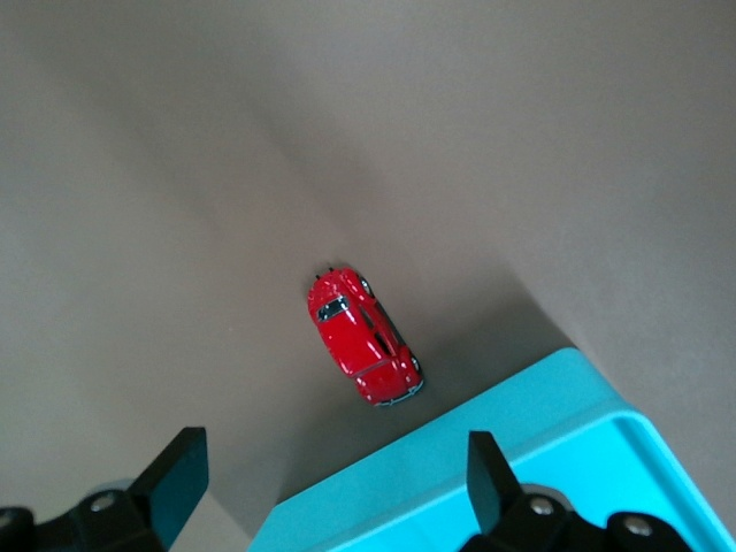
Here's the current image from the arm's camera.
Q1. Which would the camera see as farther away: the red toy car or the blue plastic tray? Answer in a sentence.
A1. For the red toy car versus the blue plastic tray, the deeper object is the red toy car.

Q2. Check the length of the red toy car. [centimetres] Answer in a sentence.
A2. Taking its longest dimension, the red toy car measures about 10.5 centimetres.

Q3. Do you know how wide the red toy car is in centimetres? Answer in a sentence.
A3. In reality, the red toy car is 4.8 centimetres wide.

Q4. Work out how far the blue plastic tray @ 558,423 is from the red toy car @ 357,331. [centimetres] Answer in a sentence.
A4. The red toy car @ 357,331 lies at a distance from the blue plastic tray @ 558,423 of about 13.6 centimetres.

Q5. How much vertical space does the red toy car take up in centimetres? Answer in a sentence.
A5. As it sits, the red toy car is 1.6 centimetres tall.

